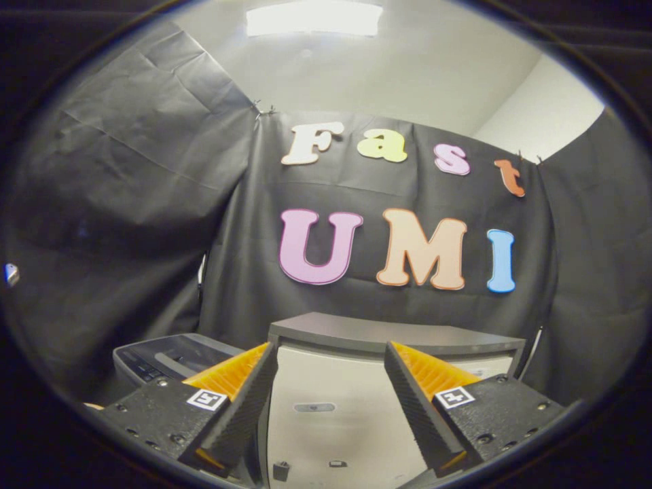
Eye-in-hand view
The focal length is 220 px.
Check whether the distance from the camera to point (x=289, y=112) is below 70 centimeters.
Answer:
No
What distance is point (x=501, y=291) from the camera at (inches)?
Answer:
22.6 inches
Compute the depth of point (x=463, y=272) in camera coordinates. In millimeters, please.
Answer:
602 millimeters
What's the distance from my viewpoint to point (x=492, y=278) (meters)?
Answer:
0.590 meters
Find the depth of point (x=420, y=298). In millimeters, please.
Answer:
591 millimeters
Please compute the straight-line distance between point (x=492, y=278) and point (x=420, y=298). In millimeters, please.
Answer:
287 millimeters
